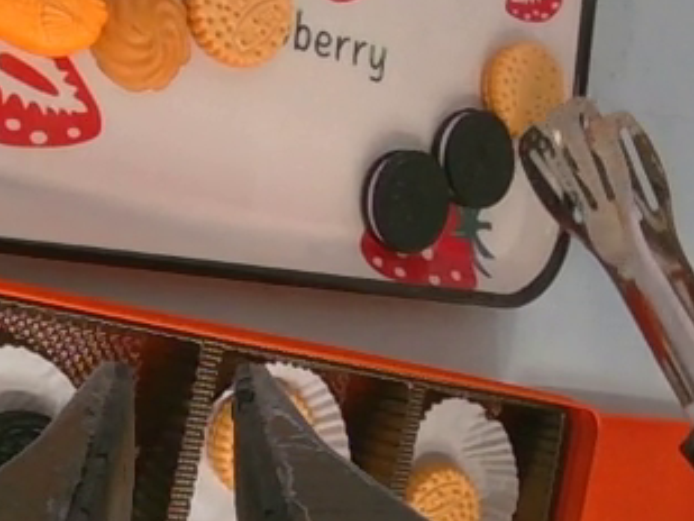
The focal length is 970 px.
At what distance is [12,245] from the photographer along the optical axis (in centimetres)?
31.8

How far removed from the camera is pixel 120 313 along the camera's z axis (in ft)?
1.002

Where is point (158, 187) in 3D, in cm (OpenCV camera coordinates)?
(-7.4, -2.8, 36.8)

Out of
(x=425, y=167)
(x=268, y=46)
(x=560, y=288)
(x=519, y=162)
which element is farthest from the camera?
(x=560, y=288)

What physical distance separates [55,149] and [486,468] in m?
0.262

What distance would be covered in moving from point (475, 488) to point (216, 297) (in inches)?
6.78

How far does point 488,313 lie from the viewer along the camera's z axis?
1.635ft

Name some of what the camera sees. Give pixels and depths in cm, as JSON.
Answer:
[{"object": "golden cookie", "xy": [522, 86], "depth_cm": 48.5}]

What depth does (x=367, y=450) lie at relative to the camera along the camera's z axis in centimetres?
41.6

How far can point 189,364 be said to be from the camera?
0.338 m

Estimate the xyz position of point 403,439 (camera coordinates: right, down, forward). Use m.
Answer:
(0.021, 0.073, 0.404)

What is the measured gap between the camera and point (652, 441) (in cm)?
59.3

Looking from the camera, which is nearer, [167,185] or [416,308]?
[167,185]

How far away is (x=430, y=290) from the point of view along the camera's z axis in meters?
0.452

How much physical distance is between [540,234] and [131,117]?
236mm

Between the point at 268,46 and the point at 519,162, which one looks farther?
the point at 519,162

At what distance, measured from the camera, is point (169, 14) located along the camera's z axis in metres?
0.353

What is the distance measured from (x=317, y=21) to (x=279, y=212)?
0.083m
